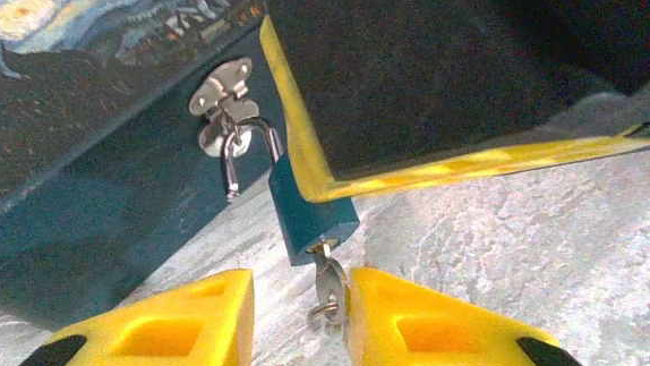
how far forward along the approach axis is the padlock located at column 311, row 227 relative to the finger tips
That'd be 0.013 m.
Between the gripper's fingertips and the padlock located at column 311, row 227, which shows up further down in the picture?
The gripper's fingertips are further down in the picture.
